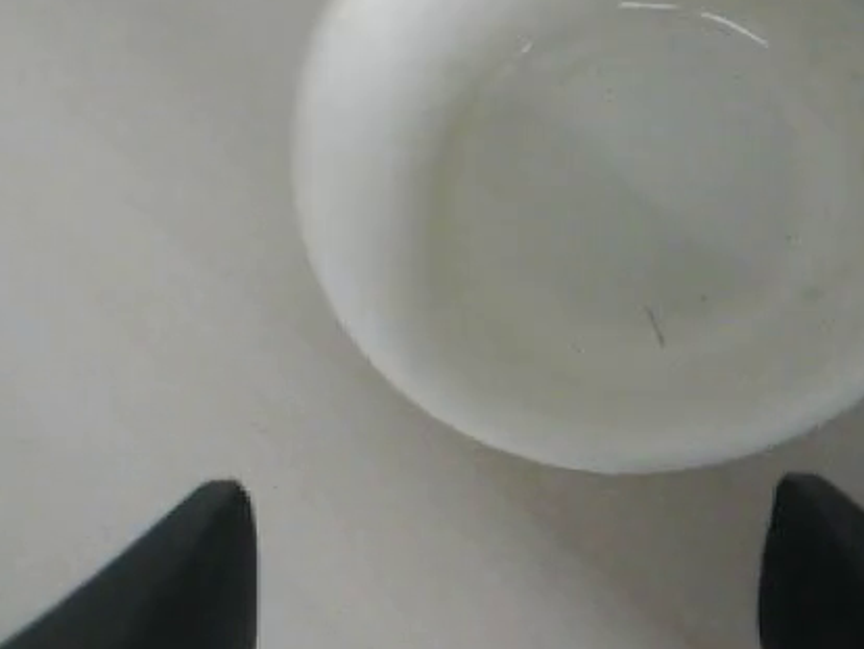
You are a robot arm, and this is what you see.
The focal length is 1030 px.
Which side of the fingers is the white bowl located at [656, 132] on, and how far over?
3.5 centimetres right
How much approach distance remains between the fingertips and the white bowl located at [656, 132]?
around 13.2 centimetres
